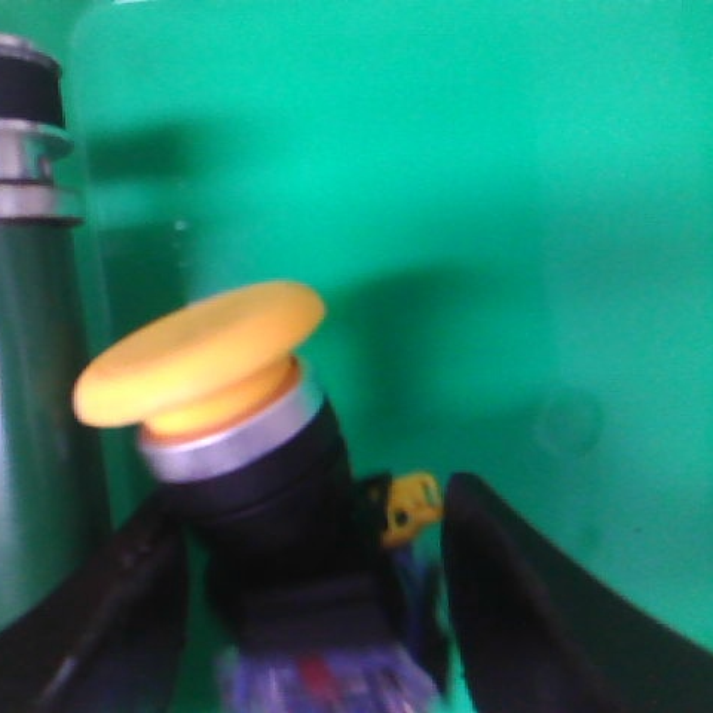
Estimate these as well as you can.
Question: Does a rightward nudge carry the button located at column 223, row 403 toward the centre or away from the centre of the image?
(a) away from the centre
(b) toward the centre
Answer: (b)

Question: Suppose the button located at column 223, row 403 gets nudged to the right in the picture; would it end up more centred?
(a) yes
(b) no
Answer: (a)

